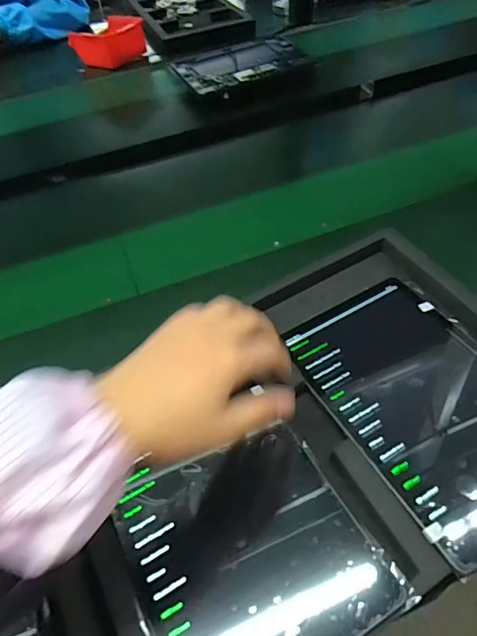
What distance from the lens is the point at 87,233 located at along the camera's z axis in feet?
2.58

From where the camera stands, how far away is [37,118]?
0.99 metres

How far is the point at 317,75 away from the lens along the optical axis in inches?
34.03

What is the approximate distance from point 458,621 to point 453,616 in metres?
0.01

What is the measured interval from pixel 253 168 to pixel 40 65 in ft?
2.05

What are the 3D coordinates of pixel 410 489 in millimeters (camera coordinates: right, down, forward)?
(139, 138, 351)

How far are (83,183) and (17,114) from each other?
40.4 centimetres

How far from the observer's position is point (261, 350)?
289 millimetres

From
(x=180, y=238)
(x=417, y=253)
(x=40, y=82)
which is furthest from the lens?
(x=40, y=82)

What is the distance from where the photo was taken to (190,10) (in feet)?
3.61

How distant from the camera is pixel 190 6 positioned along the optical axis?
1115mm

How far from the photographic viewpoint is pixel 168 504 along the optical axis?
0.36 metres

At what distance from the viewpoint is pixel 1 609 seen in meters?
0.22

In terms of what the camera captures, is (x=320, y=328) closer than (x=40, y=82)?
Yes

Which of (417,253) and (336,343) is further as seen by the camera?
(417,253)

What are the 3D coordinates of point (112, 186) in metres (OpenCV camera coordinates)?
(-0.222, -0.232, 0.767)

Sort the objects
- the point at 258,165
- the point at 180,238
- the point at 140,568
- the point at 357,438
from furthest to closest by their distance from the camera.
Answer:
the point at 258,165
the point at 180,238
the point at 357,438
the point at 140,568

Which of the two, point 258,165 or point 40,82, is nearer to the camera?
point 258,165

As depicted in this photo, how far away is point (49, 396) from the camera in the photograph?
0.21 metres

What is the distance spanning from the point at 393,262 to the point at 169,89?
29.59 inches

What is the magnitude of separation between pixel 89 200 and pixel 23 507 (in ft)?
2.14

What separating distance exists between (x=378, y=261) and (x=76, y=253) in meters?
0.40

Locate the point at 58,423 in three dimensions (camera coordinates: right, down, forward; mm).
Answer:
(-85, 50, 206)
